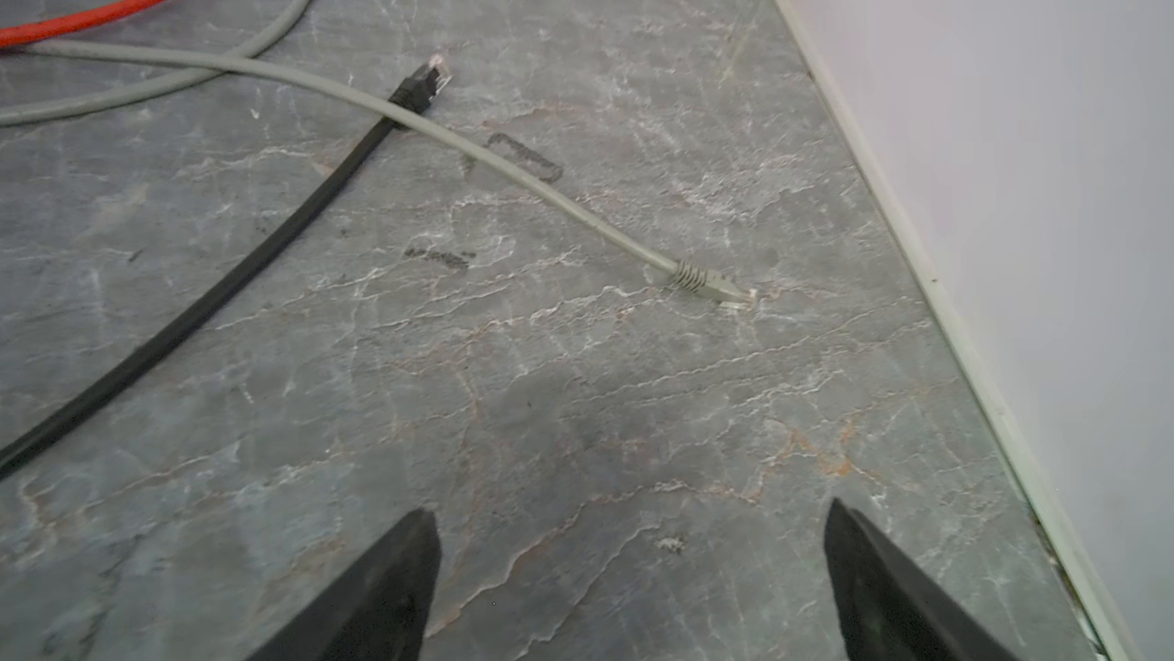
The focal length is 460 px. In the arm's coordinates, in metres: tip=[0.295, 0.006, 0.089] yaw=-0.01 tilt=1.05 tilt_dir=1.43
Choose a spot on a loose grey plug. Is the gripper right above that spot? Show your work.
Loose grey plug: pixel (714, 289)
Where the gripper would land: (574, 556)
Offset right in the image ≈ 0.060 m
Offset up in the image ≈ 0.105 m
Image right, in the arm's axes = (cos(yaw), sin(yaw)) = (cos(-0.01), sin(-0.01)) = (1.000, -0.010)
Image up, in the arm's axes = (-sin(yaw), cos(yaw)) = (0.010, 1.000)
Move = offset right · image right + offset up · image up = 0.060 · (1.000, -0.010) + 0.105 · (0.010, 1.000) = (0.061, 0.104) m
Goal = tip + move = (0.295, 0.006) + (0.061, 0.104) = (0.356, 0.110) m
Distance to move = √(0.061² + 0.104²) = 0.121 m
Lined up (within 0.02 m)? 0.121 ≥ 0.02, so no
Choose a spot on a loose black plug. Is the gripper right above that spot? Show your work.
Loose black plug: pixel (424, 82)
Where the gripper would land: (574, 556)
Offset right in the image ≈ -0.089 m
Offset up in the image ≈ 0.188 m
Image right, in the arm's axes = (cos(yaw), sin(yaw)) = (cos(-0.01), sin(-0.01)) = (1.000, -0.010)
Image up, in the arm's axes = (-sin(yaw), cos(yaw)) = (0.010, 1.000)
Move = offset right · image right + offset up · image up = -0.089 · (1.000, -0.010) + 0.188 · (0.010, 1.000) = (-0.087, 0.189) m
Goal = tip + move = (0.295, 0.006) + (-0.087, 0.189) = (0.208, 0.195) m
Distance to move = √((-0.087)² + 0.189²) = 0.208 m
Lined up (within 0.02 m)? 0.208 ≥ 0.02, so no
